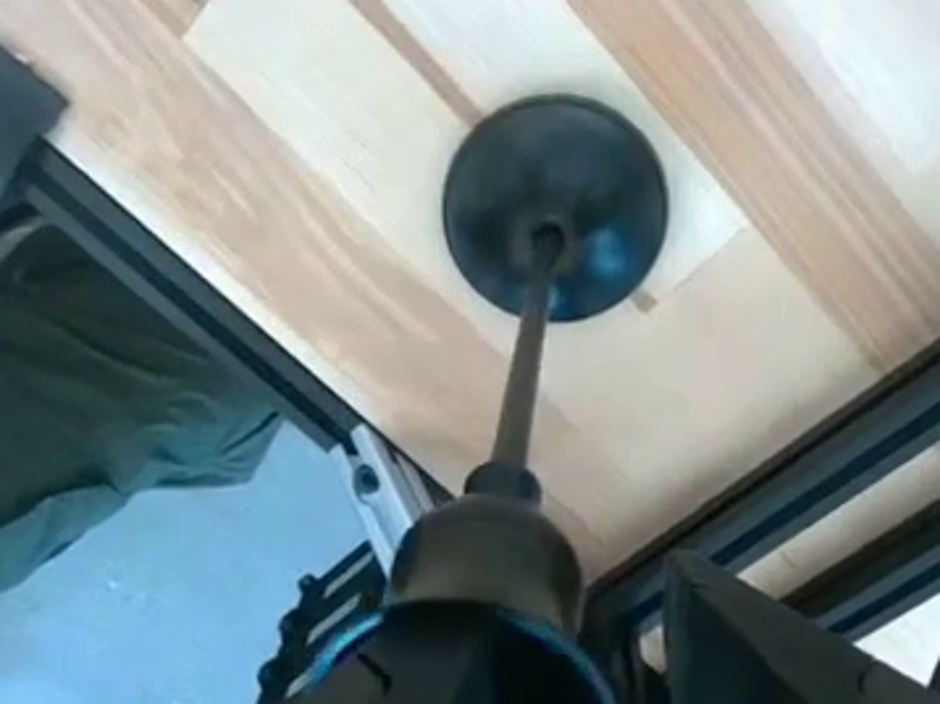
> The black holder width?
6.6 cm
